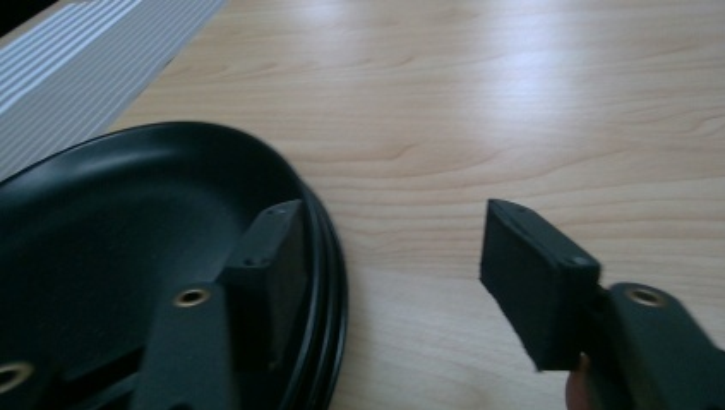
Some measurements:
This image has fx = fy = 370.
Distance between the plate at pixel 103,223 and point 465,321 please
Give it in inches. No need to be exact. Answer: Approximately 8 in.
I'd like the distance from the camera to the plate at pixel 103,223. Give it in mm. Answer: Approximately 199 mm.
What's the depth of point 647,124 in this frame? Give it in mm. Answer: Approximately 200 mm.
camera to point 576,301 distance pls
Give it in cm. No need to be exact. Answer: Approximately 7 cm.
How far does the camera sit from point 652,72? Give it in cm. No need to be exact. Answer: Approximately 22 cm.
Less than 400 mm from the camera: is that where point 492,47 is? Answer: Yes.
